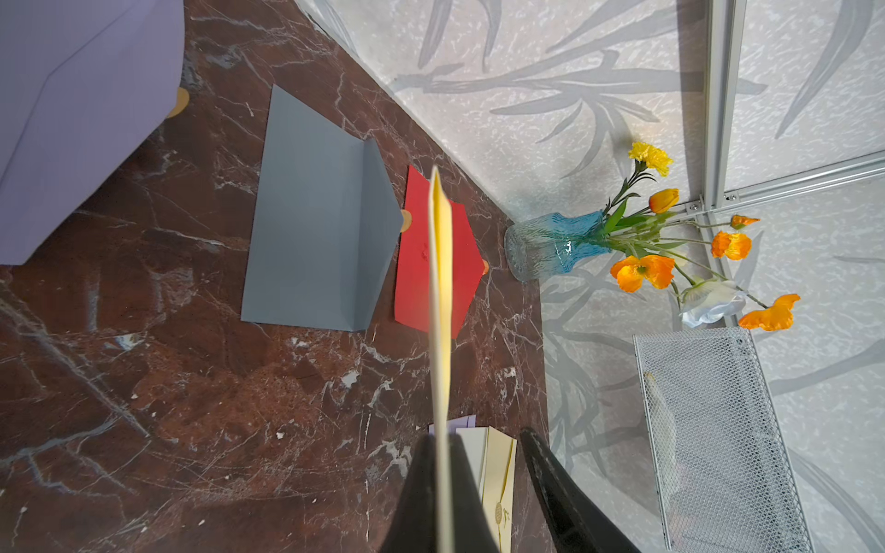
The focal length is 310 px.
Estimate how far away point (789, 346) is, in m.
0.58
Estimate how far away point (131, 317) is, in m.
0.20
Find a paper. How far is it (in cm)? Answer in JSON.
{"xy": [327, 223], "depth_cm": 33.1}
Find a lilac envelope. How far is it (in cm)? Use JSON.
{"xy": [90, 73], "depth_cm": 20.3}
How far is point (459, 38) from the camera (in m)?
0.42
